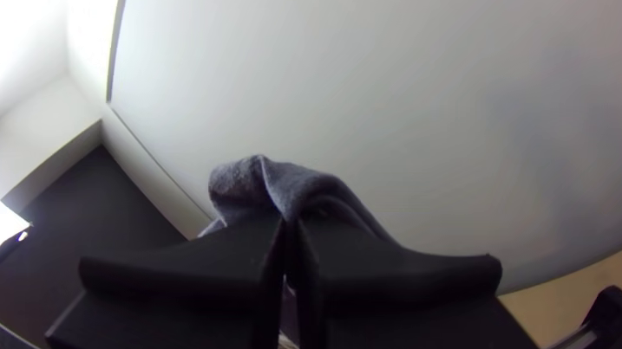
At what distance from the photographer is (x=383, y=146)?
1.969 ft

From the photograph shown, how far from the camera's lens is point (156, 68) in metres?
0.792

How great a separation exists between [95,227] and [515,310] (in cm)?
194.8

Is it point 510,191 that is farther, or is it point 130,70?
point 130,70

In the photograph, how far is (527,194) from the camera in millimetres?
497

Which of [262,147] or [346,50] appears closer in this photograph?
[346,50]

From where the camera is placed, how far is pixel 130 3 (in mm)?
653

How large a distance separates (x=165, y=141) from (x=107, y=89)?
1.322 ft

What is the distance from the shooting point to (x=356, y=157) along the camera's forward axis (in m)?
0.653

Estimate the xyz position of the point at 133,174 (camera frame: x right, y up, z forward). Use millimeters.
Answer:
(-1040, -28, 1534)

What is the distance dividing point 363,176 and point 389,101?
0.679 ft

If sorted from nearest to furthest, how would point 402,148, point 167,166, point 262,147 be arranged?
1. point 402,148
2. point 262,147
3. point 167,166

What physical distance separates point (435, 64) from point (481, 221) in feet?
1.242

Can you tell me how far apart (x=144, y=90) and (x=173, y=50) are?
11.69 inches

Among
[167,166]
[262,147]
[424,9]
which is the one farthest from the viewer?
[167,166]

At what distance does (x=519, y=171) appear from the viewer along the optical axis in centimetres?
47.9

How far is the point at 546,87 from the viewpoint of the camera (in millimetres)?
358

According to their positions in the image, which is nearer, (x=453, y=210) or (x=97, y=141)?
(x=453, y=210)

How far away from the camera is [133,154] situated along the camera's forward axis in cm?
132.8

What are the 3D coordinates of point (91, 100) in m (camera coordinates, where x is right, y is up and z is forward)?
(-1.166, 0.356, 1.235)

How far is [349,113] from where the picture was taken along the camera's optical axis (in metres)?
0.587

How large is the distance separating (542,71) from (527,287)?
61.8 centimetres

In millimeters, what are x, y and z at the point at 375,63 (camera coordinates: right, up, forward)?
(115, 191, 488)
